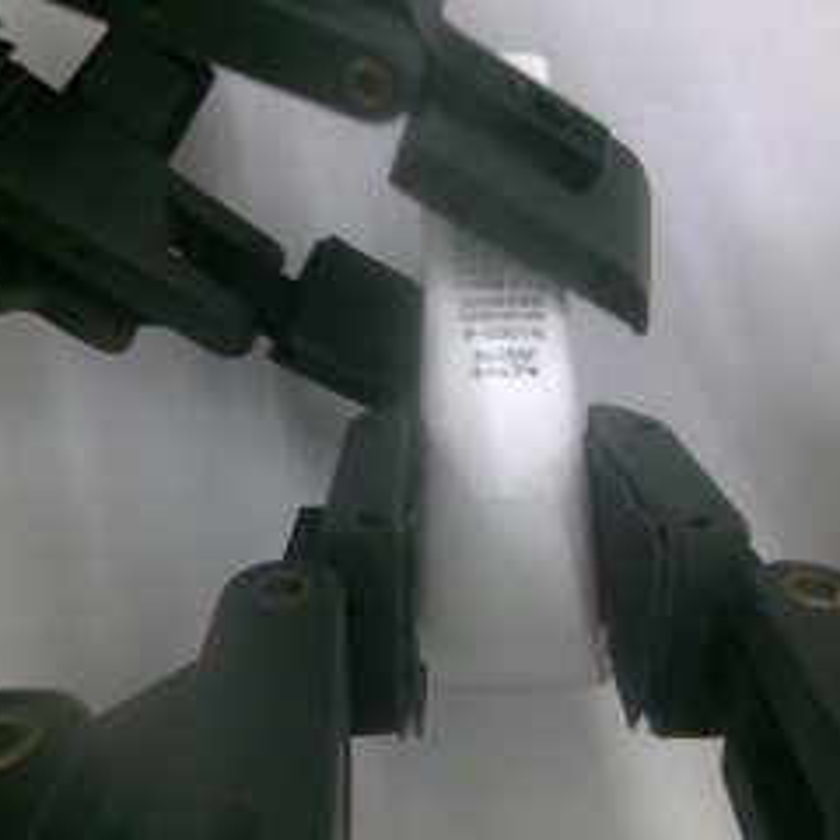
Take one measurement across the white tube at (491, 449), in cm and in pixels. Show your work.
Real size ≈ 1.6 cm
Edges: (428, 449), (579, 449)
Size in the image = 579 − 428 = 151 px
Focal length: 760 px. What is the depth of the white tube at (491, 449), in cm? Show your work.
Depth = focal length × real size ÷ size in the image = 760 × 1.6 ÷ 151 = 8.1 cm
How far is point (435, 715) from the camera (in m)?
0.143
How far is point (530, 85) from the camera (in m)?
0.084
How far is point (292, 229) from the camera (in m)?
0.178
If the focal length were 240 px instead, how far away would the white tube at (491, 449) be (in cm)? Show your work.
Depth = focal length × real size ÷ size in the image = 240 × 1.6 ÷ 151 = 2.5 cm
